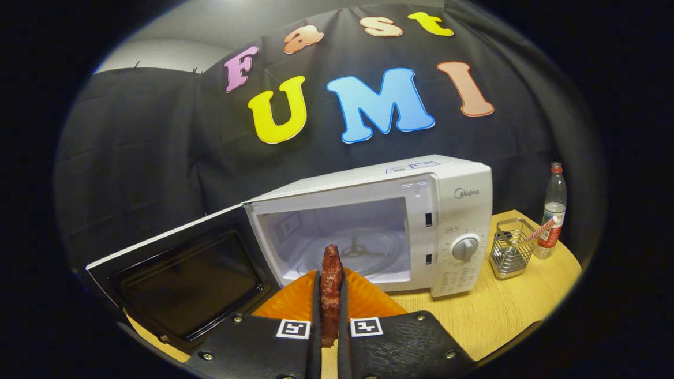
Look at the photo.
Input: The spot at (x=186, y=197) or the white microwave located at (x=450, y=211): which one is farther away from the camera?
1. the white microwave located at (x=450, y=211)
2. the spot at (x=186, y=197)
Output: 2.
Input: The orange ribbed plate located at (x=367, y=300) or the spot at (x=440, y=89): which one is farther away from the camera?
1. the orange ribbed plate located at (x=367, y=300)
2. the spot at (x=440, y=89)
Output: 2.
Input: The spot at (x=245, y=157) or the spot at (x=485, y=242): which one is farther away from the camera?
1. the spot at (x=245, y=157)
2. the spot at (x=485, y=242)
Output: 1.
